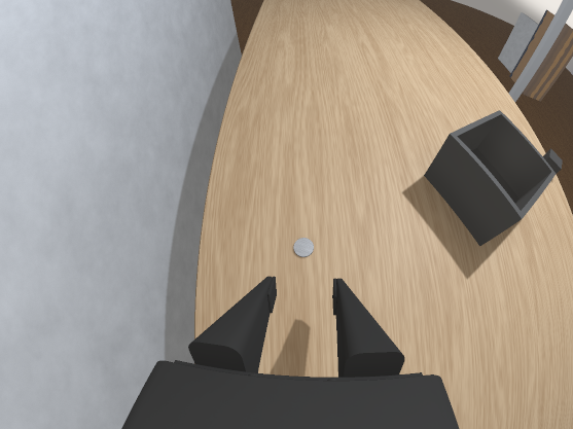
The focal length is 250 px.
Figure out the distance from the fingertips to the bin at x=478, y=185. Report lengths in centimeters. Answer: 18.2 cm
Relative to my gripper, is the cube at x=553, y=161 on the left or the right? Answer: right
What direction, left or right, puts the gripper in line with point x=325, y=95? Answer: right
